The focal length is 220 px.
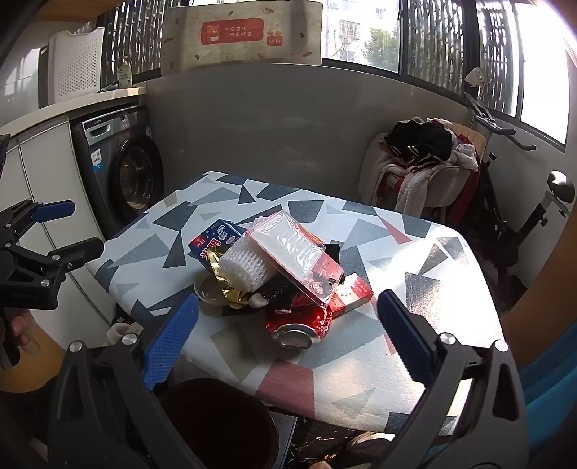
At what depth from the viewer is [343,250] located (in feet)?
1.561

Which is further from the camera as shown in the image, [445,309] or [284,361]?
[445,309]

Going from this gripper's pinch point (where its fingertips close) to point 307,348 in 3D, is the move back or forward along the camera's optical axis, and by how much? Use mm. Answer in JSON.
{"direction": "forward", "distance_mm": 160}

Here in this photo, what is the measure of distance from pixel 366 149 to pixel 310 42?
2.562ft

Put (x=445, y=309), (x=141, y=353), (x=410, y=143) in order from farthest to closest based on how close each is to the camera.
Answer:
(x=410, y=143) → (x=445, y=309) → (x=141, y=353)

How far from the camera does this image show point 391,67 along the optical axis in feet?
3.595

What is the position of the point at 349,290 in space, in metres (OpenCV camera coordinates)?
(0.101, 0.098, 0.353)

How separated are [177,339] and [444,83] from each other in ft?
6.579

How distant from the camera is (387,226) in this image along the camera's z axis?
22.05 inches

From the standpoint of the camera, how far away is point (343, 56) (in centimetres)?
106.8

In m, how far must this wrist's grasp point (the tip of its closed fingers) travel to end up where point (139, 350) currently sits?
0.090

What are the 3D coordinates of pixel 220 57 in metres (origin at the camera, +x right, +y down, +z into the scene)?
(-0.403, -1.018, 0.958)

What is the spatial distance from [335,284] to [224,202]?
42.8 centimetres

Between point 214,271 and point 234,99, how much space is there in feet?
3.554

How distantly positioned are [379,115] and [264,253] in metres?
1.256

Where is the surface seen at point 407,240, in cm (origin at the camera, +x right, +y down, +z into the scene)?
(30.3, 2.3, 51.0)

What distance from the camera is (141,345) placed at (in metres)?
0.063

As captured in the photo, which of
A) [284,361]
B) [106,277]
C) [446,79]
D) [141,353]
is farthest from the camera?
[446,79]

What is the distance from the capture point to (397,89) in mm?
1044

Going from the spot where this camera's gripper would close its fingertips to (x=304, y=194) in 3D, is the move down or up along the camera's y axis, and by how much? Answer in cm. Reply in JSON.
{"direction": "up", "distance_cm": 15.3}

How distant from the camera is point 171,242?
472mm

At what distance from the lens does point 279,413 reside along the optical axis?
497 mm

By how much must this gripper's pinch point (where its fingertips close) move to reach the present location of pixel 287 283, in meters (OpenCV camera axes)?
(-0.003, 0.037, 0.177)

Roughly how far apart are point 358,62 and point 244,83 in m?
0.763

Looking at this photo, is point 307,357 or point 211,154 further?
point 211,154

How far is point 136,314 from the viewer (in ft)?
1.018
